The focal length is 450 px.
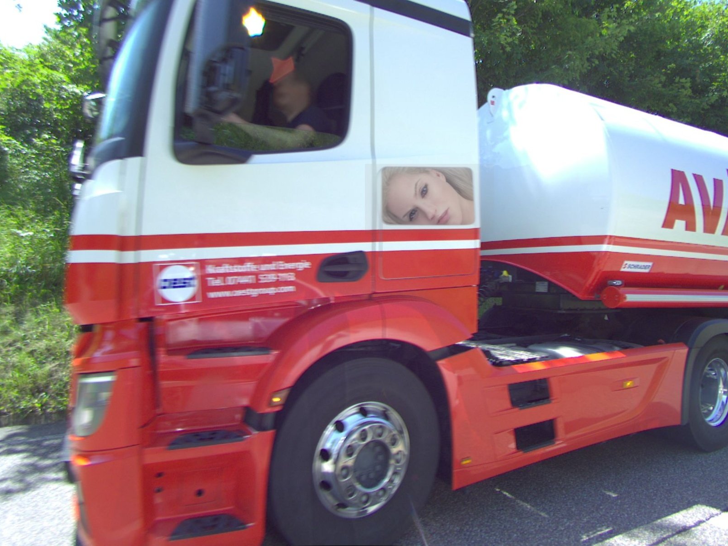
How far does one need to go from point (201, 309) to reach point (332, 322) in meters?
0.82

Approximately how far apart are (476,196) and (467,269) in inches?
17.6

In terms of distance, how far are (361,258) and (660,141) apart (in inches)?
127

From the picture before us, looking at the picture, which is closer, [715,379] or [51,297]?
[715,379]

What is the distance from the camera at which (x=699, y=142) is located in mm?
4517

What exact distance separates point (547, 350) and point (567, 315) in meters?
2.40

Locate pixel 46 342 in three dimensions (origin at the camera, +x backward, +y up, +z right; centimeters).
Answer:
(-525, -80, -380)

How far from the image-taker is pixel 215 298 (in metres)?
2.52

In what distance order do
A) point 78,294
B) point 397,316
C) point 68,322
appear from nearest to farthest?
point 397,316
point 68,322
point 78,294

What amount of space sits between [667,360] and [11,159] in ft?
32.2

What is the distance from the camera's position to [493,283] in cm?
296

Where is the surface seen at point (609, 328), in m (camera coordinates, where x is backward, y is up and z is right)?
(-4.33, -0.51, 2.34)

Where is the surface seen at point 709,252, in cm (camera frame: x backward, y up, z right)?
(-437, 18, 329)

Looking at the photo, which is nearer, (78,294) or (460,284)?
(460,284)

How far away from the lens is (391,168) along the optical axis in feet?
8.39

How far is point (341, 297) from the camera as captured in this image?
2.42 metres

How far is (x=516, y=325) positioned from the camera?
2.89 metres

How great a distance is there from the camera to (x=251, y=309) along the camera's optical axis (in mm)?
2224

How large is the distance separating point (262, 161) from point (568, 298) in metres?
3.96

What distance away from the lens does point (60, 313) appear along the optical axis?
221 inches

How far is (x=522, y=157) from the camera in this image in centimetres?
305

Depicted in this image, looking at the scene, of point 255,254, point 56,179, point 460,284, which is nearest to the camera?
point 255,254

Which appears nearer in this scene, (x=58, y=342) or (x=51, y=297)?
(x=58, y=342)
